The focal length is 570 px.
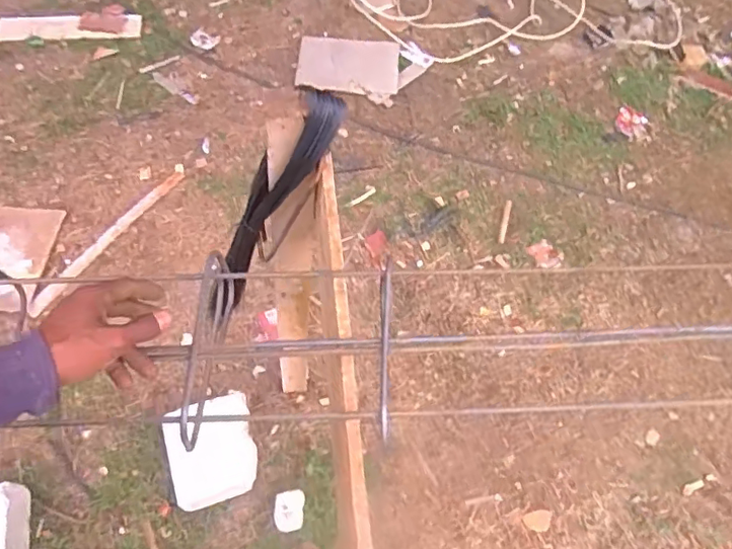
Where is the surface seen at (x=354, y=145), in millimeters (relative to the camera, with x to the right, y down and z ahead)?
(-36, -402, 1781)

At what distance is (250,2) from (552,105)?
1111mm

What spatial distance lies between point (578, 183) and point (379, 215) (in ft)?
2.039

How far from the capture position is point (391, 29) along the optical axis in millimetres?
2015

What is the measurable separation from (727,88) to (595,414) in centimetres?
135.7

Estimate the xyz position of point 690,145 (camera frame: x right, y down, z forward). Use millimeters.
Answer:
(1062, -422, 1872)

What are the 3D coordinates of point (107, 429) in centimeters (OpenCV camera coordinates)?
(-59.3, 35.8, 131.7)

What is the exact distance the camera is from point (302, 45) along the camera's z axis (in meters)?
1.921

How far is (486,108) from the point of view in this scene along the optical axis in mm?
1891

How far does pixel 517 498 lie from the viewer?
1.275 m

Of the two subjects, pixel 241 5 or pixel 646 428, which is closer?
pixel 646 428

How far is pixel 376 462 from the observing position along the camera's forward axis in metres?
1.338

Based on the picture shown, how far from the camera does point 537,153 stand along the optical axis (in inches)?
71.29

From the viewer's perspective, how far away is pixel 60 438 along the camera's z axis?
1.298 metres

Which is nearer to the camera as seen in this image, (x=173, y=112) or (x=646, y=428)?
(x=646, y=428)

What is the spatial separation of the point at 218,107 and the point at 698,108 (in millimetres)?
1620

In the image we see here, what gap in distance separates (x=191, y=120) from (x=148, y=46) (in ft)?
1.233

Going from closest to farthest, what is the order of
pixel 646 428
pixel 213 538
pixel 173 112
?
pixel 213 538 < pixel 646 428 < pixel 173 112

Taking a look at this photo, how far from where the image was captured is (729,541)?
1.255 m

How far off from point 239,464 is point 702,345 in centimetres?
116.3

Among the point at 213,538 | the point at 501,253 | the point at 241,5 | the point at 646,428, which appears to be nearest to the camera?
the point at 213,538

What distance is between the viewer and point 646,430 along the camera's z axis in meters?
1.381

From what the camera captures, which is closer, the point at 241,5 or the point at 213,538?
the point at 213,538
